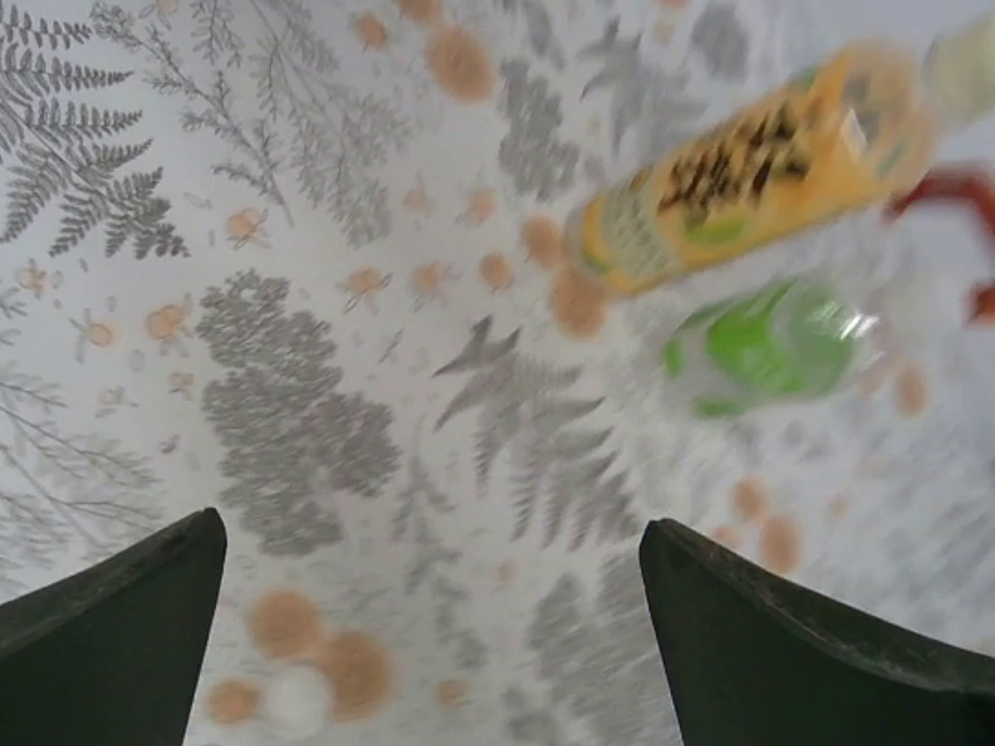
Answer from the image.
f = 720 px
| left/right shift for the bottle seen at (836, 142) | 15.2 cm to the right |
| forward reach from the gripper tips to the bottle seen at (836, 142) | 18.1 cm |
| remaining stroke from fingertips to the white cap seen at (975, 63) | 17.5 cm |
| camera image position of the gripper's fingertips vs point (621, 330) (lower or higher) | lower |
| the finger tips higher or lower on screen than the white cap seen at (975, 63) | lower |
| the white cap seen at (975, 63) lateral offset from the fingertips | 18.4 cm to the right |
